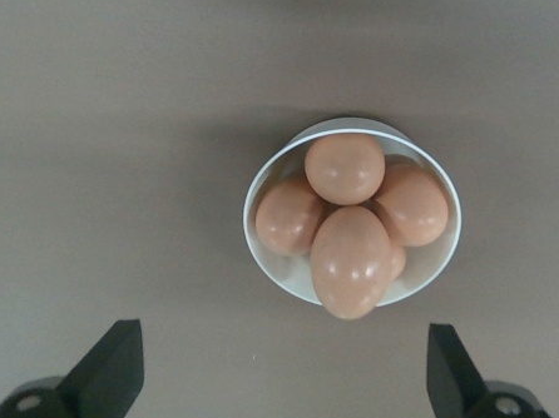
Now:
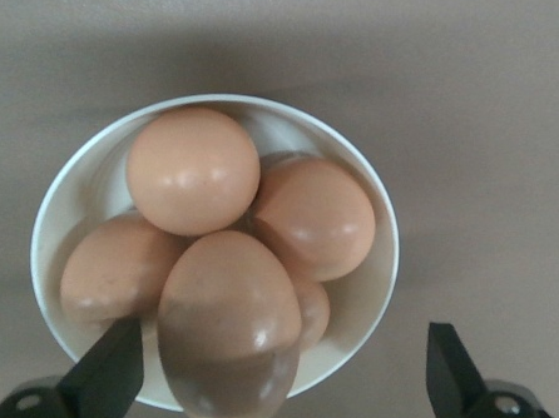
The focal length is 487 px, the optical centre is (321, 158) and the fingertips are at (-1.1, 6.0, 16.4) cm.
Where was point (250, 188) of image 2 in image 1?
[377, 183]
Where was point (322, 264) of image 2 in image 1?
[409, 237]
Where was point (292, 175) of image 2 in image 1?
[403, 179]
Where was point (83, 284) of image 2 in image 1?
[272, 218]
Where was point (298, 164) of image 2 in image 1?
[408, 171]
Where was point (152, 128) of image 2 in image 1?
[327, 140]
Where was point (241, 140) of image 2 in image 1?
[377, 154]
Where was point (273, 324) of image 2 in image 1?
[376, 265]
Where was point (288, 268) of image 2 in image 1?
[389, 234]
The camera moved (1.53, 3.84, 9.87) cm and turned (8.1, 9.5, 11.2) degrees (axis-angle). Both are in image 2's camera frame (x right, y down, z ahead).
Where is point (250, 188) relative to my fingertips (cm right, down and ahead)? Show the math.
Match in image 1: (377, 183)
Lens distortion: small
Corrected for the turn = (377, 183) rotated by (-8.1, -9.5, -11.2) degrees = (307, 249)
Parallax in y = 249 − 188 = 61 px
Pixels from centre = 249 − 158 = 91 px
Depth = (focal length × move down − pixels from centre × move ahead) / parallax = (487 × 3.84 − 91 × 9.87) / 61 = (1870.08 − 898.17) / 61 = 971.91 / 61 = 15.9 cm
Right of the camera = (x − centre x) × depth / focal length = (250 − 321) × 15.9 / 487 = -2.3 cm
Down from the camera = (y − centre y) × depth / focal length = (188 − 158) × 15.9 / 487 = 1.0 cm
From the fingertips = (right, down, depth) − fingertips = (-2.3, 1.0, 15.9) − (-1.1, 6.0, 16.4) = (-1.2, -5.0, -0.5) cm
Between the fingers? no
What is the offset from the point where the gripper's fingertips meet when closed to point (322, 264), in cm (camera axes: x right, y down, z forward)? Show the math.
Match in image 1: (409, 237)
Lens distortion: small
Corrected for the turn = (409, 237) rotated by (-8.1, -9.5, -11.2) degrees = (350, 296)
Parallax in y = 296 − 264 = 32 px
Pixels from centre = 296 − 158 = 138 px
Depth = (focal length × move down − pixels from centre × move ahead) / parallax = (487 × 3.84 − 138 × 9.87) / 32 = (1870.08 − 1362.06) / 32 = 508.02 / 32 = 15.9 cm
Right of the camera = (x − centre x) × depth / focal length = (322 − 321) × 15.9 / 487 = 0.0 cm
Down from the camera = (y − centre y) × depth / focal length = (264 − 158) × 15.9 / 487 = 3.5 cm
From the fingertips = (right, down, depth) − fingertips = (0.0, 3.5, 15.9) − (-1.1, 6.0, 16.4) = (1.1, -2.5, -0.5) cm
Between the fingers? no
